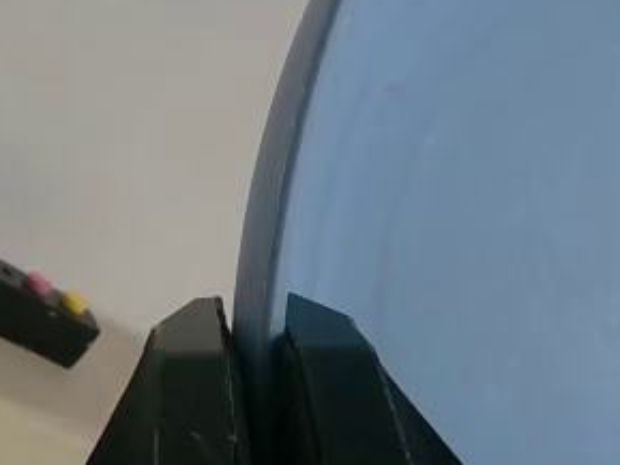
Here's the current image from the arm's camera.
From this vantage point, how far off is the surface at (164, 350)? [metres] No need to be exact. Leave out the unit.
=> 0.08
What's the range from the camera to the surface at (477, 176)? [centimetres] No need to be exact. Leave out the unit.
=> 14
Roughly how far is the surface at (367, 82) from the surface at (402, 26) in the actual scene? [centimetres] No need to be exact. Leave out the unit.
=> 1
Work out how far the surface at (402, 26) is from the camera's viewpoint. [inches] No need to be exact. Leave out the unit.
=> 5
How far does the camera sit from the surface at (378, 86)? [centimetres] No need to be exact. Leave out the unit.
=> 12
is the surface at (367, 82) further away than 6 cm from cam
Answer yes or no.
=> Yes.
